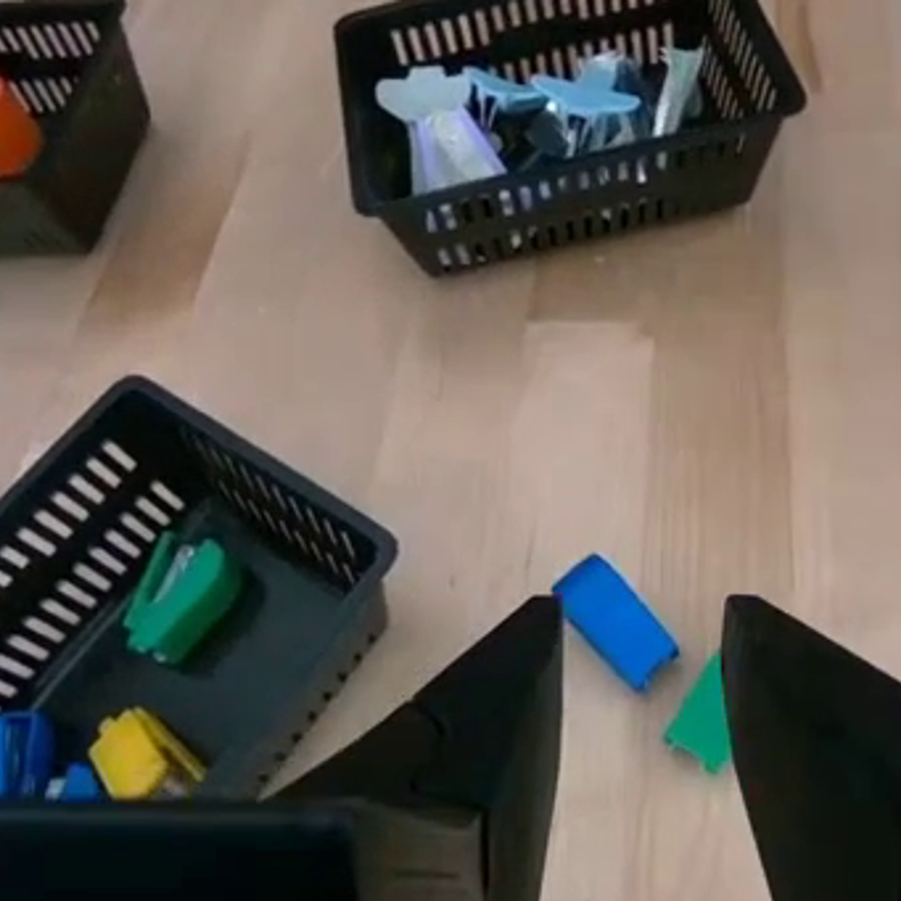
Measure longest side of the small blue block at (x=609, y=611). about 1.5 in
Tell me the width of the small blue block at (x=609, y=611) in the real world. about 0.7 in
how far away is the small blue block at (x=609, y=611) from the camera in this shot about 9.7 in
